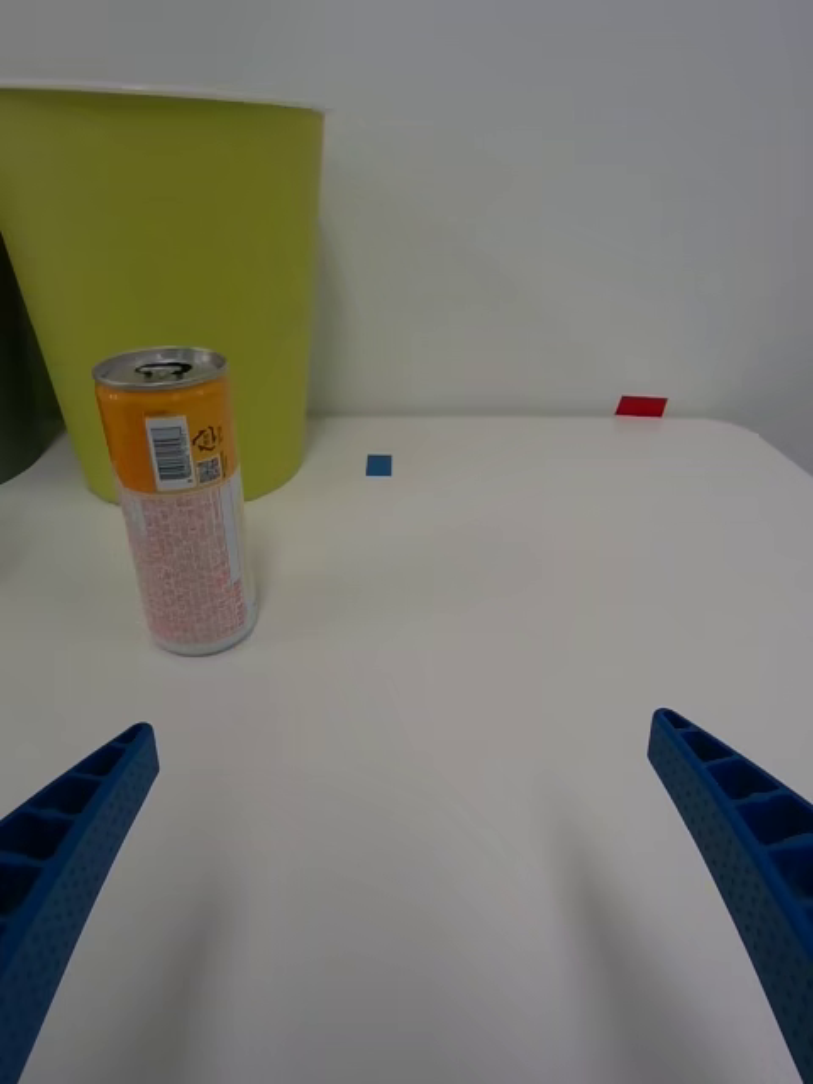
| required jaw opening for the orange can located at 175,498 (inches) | 2 |
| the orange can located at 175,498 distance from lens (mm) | 268 |
